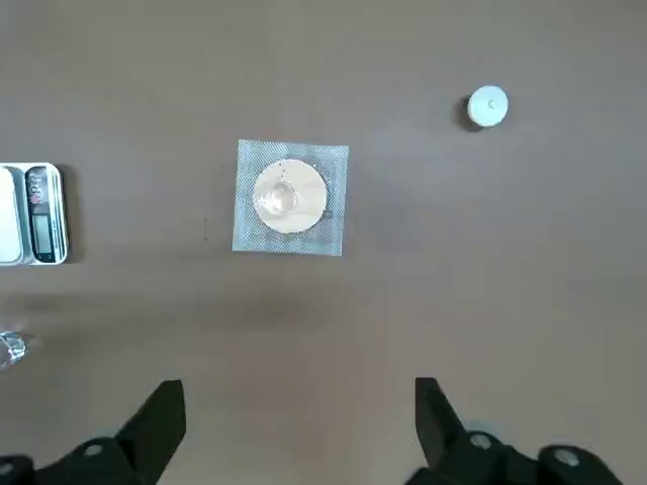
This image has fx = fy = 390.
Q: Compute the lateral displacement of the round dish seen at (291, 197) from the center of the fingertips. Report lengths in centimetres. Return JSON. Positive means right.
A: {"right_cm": -2.9}
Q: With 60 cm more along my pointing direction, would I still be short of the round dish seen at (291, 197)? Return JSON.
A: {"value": false}
